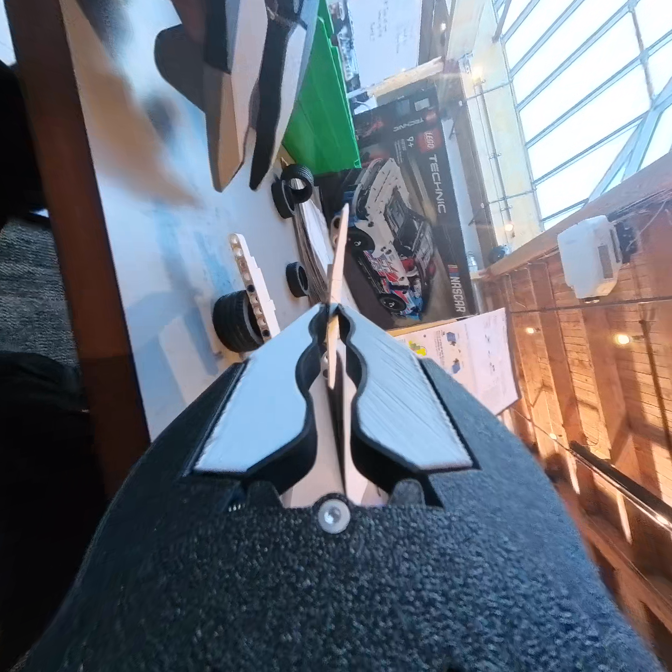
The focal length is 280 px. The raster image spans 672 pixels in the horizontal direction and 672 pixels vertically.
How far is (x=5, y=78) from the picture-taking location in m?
0.19

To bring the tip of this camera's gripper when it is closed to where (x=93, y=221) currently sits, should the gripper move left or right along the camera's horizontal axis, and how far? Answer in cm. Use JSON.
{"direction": "left", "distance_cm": 11.0}

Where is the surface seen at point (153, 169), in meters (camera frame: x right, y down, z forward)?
(-0.104, -0.095, 0.162)

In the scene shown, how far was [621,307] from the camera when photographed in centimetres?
353.4

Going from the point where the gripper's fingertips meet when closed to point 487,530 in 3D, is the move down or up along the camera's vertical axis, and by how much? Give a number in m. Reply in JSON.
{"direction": "down", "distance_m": 0.049}

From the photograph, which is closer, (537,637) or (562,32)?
(537,637)

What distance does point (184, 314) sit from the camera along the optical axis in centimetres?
16.2

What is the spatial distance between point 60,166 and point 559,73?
23.792 feet

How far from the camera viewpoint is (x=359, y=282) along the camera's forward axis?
60.0cm

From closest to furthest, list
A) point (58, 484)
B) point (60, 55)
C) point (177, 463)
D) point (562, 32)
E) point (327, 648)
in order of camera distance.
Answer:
point (327, 648) < point (177, 463) < point (60, 55) < point (58, 484) < point (562, 32)

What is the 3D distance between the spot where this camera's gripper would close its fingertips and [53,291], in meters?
0.88

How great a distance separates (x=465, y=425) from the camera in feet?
0.24

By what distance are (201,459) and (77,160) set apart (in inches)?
6.00

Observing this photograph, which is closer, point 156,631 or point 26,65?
point 156,631

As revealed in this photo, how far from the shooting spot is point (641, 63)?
3.50 meters

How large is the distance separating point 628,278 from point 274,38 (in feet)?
15.41

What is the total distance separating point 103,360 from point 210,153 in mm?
135

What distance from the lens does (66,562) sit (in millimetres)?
165

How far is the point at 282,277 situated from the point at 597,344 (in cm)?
518.5

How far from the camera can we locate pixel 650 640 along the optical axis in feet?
10.75

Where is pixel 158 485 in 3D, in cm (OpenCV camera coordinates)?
(-3.8, 3.2, 6.0)

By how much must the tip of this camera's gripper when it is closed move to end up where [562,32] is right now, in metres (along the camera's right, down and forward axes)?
(3.532, -4.730, 4.247)

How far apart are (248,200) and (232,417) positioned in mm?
257

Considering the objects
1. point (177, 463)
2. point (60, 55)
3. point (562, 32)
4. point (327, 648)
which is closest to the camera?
point (327, 648)

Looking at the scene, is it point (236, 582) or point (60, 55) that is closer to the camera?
point (236, 582)

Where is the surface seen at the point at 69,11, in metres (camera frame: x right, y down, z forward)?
(-0.122, -0.149, 0.129)

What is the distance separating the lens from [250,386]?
85 mm
